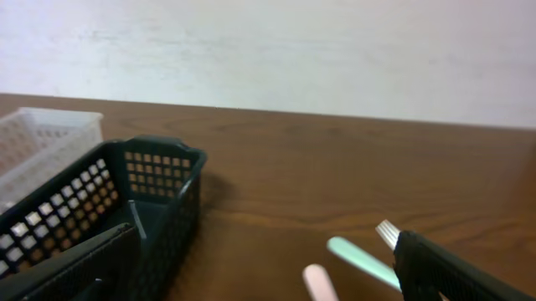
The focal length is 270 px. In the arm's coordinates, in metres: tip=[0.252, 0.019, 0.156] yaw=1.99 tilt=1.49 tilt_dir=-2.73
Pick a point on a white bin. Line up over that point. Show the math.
White bin: pixel (47, 136)
Going straight down, the gripper lands: below the picture
Gap right in the picture ~ -0.304 m
Gap up in the picture ~ 0.264 m
Picture right, in the arm's axes = (cos(yaw), sin(yaw)) = (cos(1.99), sin(1.99)) = (-0.407, 0.913)
Picture up, in the arm's axes = (-sin(yaw), cos(yaw)) = (-0.913, -0.407)
Move = gap right * picture right + gap up * picture up = -0.304 * (-0.407, 0.913) + 0.264 * (-0.913, -0.407) = (-0.117, -0.385) m
Target = tip + move = (0.252, 0.019) + (-0.117, -0.385) = (0.135, -0.366) m
Distance to move = sqrt((-0.117)**2 + (-0.385)**2) = 0.402 m
Lined up already (within 0.02 m)? 0.402 >= 0.02, so no
